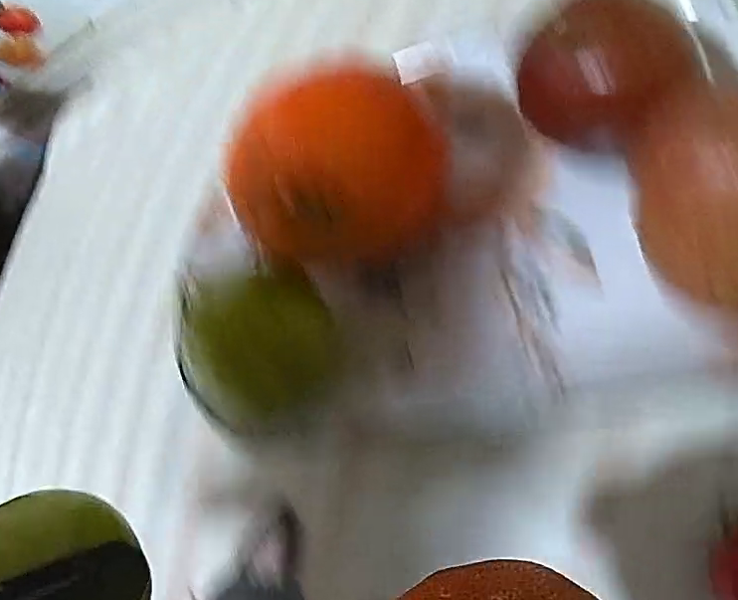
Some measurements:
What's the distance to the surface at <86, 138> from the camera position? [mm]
501 millimeters
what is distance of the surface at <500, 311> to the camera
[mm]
207 millimeters
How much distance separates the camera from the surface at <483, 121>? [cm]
24.2 centimeters
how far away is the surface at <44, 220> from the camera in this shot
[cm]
49.5 centimeters
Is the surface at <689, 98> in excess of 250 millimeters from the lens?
Nope
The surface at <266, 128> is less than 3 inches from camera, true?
Nope
